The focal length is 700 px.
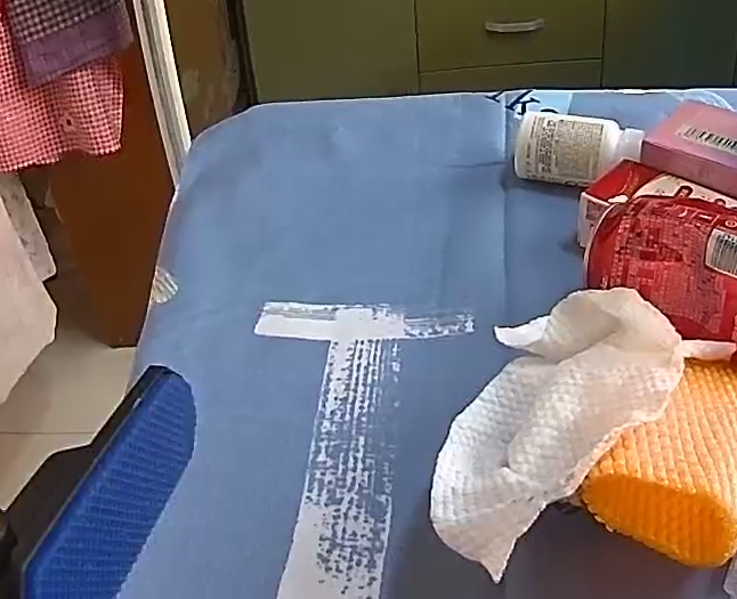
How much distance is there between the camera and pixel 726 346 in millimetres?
280

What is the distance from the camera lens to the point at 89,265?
1304 millimetres

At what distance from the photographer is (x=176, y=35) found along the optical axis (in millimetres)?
1058

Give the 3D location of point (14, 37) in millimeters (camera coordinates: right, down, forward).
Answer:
(-556, -370, 922)

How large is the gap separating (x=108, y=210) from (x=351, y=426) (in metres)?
1.020

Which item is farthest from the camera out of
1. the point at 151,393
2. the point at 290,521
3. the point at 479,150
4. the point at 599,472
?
the point at 479,150

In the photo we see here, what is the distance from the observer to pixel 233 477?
0.309 meters

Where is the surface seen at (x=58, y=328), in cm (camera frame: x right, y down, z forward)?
(-70.1, 8.5, 148.3)

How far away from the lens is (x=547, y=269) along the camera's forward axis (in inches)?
15.48

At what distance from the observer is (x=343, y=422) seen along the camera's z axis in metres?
0.328

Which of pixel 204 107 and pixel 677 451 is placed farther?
pixel 204 107

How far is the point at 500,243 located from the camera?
16.37 inches

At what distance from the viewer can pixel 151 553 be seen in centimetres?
28.0

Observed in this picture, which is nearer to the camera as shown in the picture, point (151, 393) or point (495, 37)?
point (151, 393)

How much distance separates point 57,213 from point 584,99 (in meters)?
1.155

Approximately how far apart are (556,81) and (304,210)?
136.0cm

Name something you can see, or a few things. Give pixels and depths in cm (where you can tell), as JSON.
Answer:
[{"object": "white paper towel", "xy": [556, 423], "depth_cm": 24.2}, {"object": "pink box", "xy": [717, 151], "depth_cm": 37.4}, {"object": "red can", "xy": [701, 265], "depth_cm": 29.1}, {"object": "orange foam net", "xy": [678, 486]}, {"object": "blue tablecloth", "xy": [296, 253], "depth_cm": 42.9}, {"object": "white bottle", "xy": [567, 147], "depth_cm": 43.1}]

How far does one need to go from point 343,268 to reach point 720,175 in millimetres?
230
